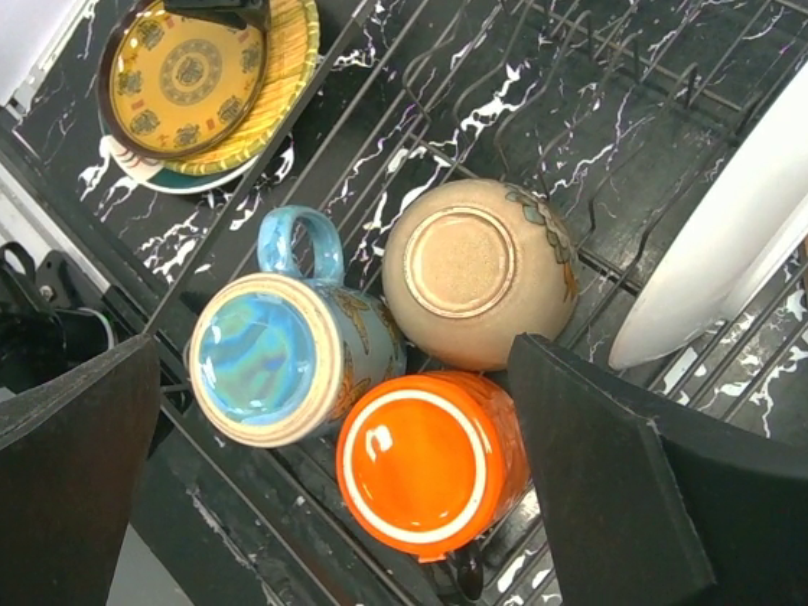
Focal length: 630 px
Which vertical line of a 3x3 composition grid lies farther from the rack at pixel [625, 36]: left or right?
left
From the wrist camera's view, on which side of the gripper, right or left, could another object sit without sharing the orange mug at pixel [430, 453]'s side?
left
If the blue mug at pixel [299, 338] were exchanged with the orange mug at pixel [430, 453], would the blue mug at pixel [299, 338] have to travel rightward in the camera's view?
yes
